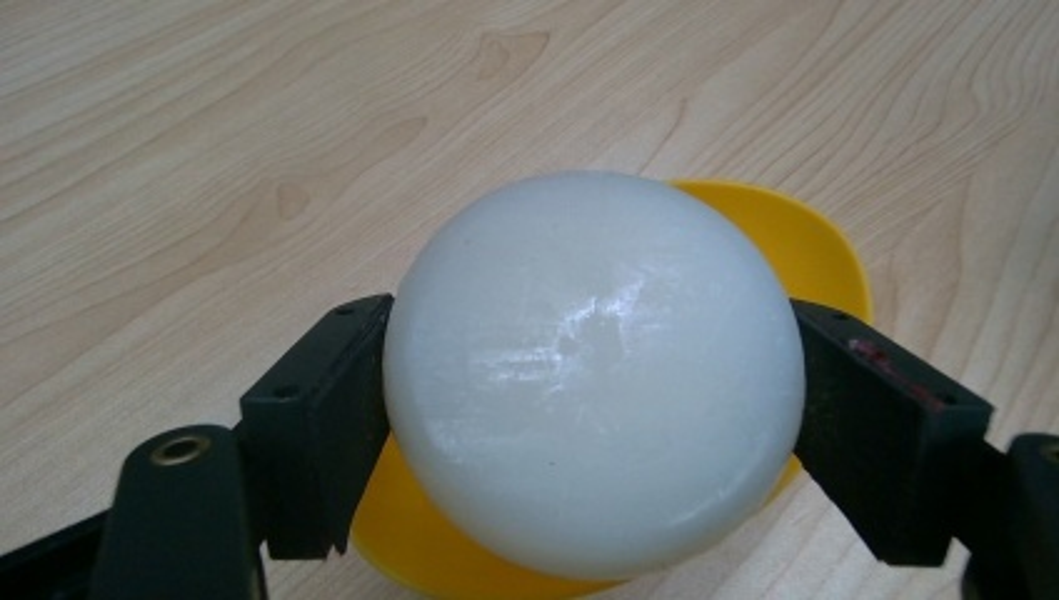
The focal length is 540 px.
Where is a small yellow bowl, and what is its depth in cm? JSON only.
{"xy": [410, 543], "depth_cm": 10.6}
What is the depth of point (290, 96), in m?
0.21
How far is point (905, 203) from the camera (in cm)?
20.2
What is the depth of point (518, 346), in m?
0.08
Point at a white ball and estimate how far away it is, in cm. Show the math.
Pixel: (593, 366)
Opposite edges: (385, 376), (802, 376)
Size in pixels = 802 − 385 = 417 px
Physical size ≈ 6.2 cm
Depth = focal length × physical size / size in pixels = 540 × 6.2 / 417 = 8.0 cm
